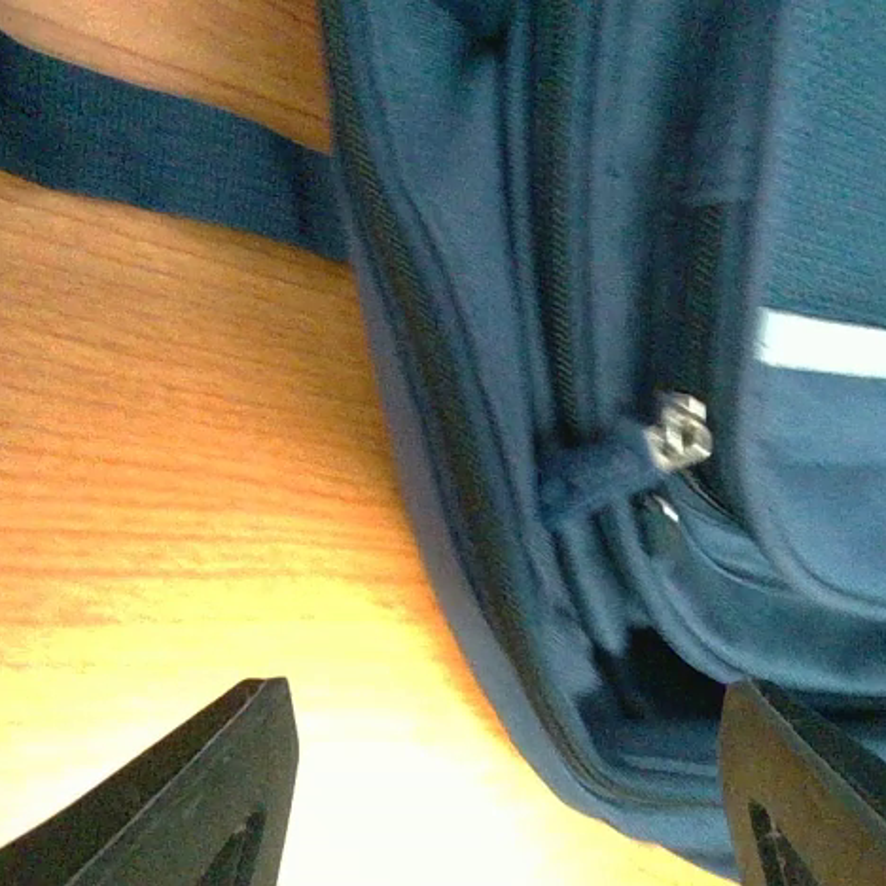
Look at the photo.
Question: How far does the hand have to reach forward to get level with the point located at column 93, row 154?
Answer: 3.1 inches.

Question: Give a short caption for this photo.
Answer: Gripper above a zipped fabric bag

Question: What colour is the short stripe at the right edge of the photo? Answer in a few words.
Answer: White

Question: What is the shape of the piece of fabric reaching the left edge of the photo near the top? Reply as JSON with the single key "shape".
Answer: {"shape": "long flat band"}

